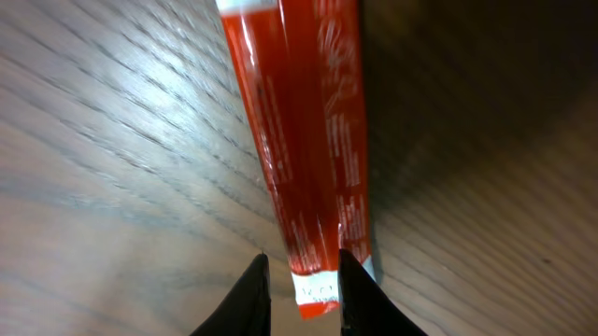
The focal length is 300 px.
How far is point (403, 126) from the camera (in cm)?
8.6
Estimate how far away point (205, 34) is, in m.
0.073
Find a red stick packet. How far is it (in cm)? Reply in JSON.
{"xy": [291, 36], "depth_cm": 6.7}
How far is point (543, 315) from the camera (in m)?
0.141
